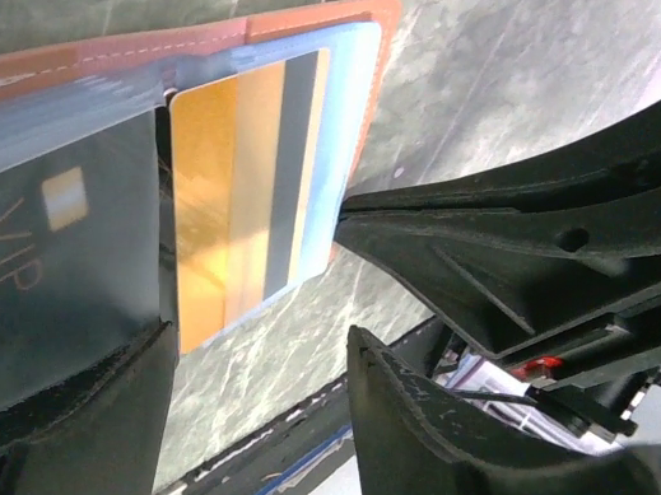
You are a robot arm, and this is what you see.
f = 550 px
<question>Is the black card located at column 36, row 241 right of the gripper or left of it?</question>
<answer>left</answer>
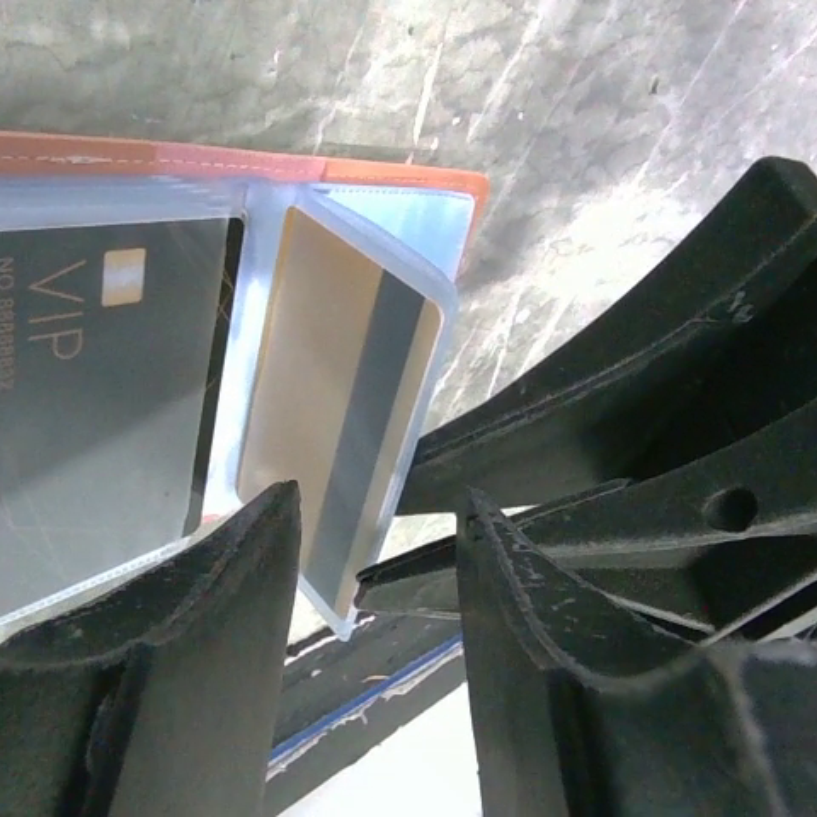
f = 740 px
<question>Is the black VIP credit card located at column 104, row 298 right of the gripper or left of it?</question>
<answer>left</answer>
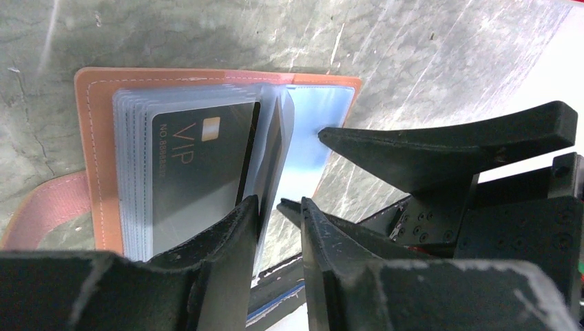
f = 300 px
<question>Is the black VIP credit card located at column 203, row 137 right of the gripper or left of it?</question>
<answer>left</answer>
